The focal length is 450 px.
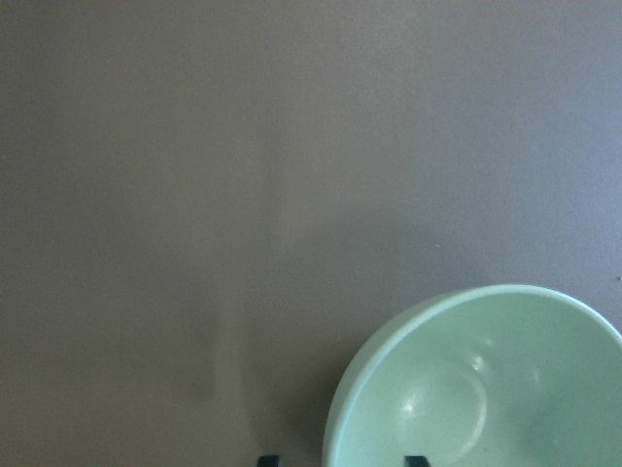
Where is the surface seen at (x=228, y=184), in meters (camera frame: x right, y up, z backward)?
(-0.037, 0.023, -0.204)

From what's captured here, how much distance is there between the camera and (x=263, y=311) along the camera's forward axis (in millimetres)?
204

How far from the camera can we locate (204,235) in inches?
7.89

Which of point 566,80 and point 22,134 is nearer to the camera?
point 22,134

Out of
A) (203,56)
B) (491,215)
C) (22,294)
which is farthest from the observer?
(491,215)

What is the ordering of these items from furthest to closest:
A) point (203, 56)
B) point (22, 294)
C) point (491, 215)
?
point (491, 215)
point (203, 56)
point (22, 294)

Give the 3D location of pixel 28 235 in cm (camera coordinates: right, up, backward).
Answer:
(-11.5, 0.0, -18.4)

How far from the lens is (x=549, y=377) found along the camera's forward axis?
0.20 m

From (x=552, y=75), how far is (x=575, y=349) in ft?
0.49

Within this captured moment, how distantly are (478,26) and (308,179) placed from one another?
12.7 centimetres

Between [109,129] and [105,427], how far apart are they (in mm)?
125

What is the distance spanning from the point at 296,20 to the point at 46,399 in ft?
0.66

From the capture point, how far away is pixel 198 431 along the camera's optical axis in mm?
194

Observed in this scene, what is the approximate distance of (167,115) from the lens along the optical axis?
20.0 centimetres

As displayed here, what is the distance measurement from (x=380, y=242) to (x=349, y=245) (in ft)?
0.05

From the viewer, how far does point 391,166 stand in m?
0.22

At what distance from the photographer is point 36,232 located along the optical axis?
0.18 m

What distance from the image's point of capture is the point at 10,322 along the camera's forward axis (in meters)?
0.18

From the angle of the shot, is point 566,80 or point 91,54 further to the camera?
point 566,80

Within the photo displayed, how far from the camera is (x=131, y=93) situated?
0.647 ft

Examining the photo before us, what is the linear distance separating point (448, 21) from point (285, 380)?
0.651ft

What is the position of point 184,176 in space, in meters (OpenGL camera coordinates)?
(-0.056, 0.026, -0.200)

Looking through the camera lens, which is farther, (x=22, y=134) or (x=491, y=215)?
(x=491, y=215)
